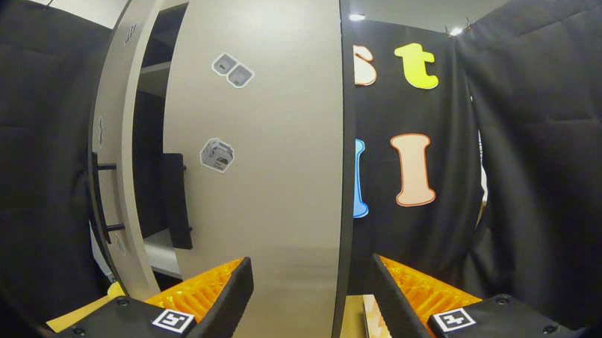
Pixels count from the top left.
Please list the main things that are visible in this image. The image shows a pale cabinet with dark handles, stickers on its surface, black curtains, colourful letter-shaped decorations, and two gripper fingers with orange pads.
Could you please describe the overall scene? A pale cabinet stands in a space enclosed by black fabric, and part of its dark interior can be seen. Colourful letter shapes hang on the fabric to the right. The two fingers of a gripper, with orange ribbed pads and black-and-white markers, extend into the view from below.
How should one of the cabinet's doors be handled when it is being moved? The door should be held by its handle and swung gently along the arc of its hinge, without being forced.
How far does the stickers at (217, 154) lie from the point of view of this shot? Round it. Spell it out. twenty-nine centimetres
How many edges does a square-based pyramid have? A square-based pyramid has eight edges.
